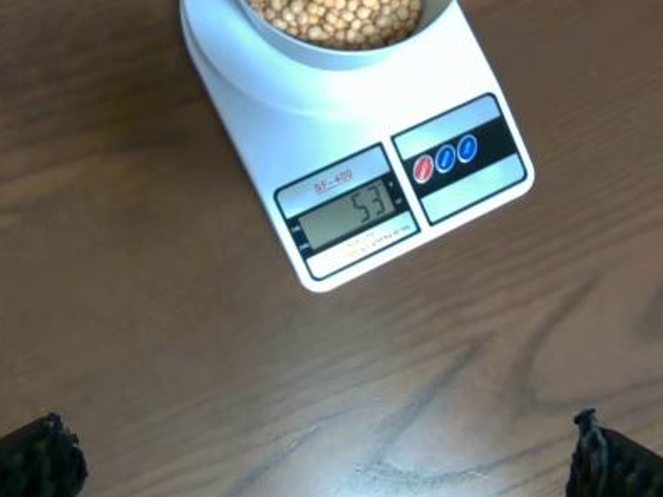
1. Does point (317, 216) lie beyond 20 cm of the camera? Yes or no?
Yes
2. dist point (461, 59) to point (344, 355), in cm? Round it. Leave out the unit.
18
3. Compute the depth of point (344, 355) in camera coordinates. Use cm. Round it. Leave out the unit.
31
